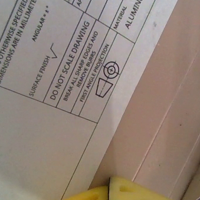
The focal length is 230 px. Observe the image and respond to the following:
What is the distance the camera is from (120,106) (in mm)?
83

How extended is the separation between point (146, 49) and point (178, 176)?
0.059 m

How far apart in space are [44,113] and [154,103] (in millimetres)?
41

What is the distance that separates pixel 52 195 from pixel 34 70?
44mm

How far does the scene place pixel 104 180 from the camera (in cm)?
8.8

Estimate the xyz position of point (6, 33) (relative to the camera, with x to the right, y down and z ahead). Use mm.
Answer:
(-25, -18, 64)

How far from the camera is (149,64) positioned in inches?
3.27

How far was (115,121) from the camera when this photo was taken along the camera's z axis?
0.274 feet

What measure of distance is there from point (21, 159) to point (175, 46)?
6.7 centimetres

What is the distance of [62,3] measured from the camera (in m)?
0.068

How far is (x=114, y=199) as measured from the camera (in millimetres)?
69

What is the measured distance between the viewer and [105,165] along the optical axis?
3.41 inches

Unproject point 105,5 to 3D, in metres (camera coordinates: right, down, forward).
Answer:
(0.002, -0.029, 0.072)

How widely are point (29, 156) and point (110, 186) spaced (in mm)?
29

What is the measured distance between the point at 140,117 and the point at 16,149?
0.045 metres

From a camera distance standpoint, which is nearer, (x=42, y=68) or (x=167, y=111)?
(x=42, y=68)

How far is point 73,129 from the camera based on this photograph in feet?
0.257

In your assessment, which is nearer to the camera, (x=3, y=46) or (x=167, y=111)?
(x=3, y=46)

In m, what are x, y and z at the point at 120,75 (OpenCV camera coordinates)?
(0.007, -0.008, 0.080)

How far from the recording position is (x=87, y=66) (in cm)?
7.5
